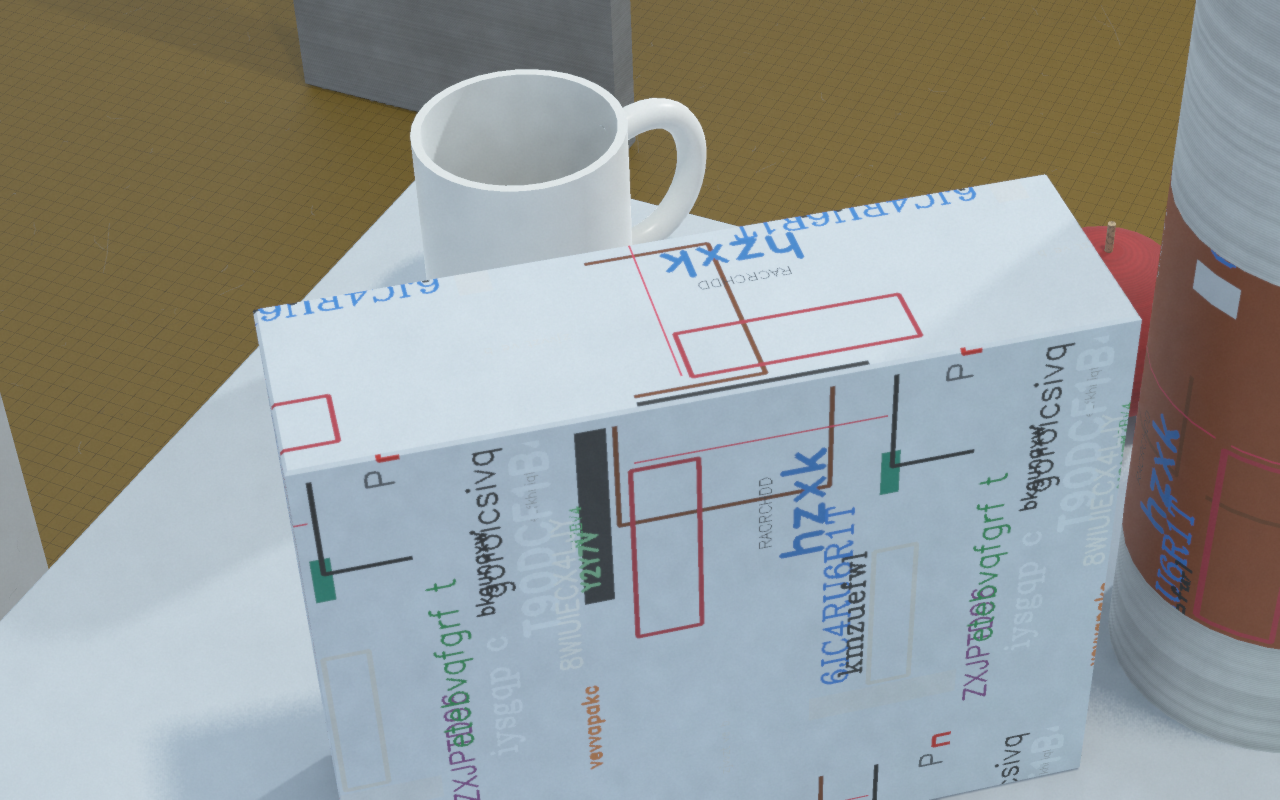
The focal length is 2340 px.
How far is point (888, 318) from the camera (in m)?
0.534
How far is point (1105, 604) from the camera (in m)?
0.681
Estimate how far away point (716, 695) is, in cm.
57.9
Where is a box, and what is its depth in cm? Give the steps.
Pixel: (714, 508)
Opposite edges: (305, 603), (1121, 464)
Span in the image = √((1121 − 305)² + (603 − 464)²) = 828 px
True span ≈ 19.6 cm
Depth = focal length × true span ÷ span in the image = 2340 × 19.6 ÷ 828 = 55.4 cm
